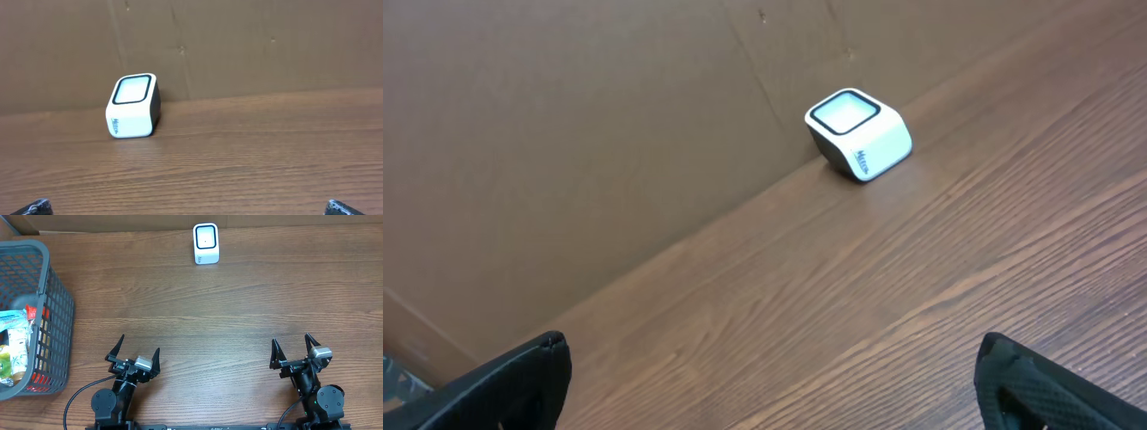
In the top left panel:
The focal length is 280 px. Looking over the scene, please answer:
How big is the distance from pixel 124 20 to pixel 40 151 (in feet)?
1.080

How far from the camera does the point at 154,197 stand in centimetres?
37.3

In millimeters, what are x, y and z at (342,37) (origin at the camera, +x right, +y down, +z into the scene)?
(292, -136, 541)

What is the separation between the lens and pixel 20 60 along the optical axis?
2.387 ft

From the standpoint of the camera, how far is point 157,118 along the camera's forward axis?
594mm

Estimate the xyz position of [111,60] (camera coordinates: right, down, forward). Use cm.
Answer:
(-19.3, -11.4, 66.6)

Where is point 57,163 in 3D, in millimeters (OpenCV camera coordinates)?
(-243, 102, 494)

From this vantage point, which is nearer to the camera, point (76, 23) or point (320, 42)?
point (320, 42)

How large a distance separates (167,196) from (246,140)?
167 mm

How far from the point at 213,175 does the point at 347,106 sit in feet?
0.964

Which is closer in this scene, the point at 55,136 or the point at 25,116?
the point at 55,136

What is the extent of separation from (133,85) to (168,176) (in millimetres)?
231

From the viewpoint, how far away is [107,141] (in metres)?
0.538

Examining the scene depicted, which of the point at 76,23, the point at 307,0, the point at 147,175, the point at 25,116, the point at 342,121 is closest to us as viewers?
the point at 147,175

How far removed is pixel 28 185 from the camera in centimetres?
44.7

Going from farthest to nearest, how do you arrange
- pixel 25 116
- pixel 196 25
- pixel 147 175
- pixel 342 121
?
1. pixel 25 116
2. pixel 196 25
3. pixel 342 121
4. pixel 147 175

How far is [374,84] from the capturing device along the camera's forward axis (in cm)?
56.6

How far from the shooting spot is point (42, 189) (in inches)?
16.86

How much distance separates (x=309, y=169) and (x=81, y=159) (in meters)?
0.377

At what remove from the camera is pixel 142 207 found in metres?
0.359

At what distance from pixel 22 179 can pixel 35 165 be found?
39mm

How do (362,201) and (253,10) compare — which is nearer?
(362,201)

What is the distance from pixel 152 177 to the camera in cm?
41.5
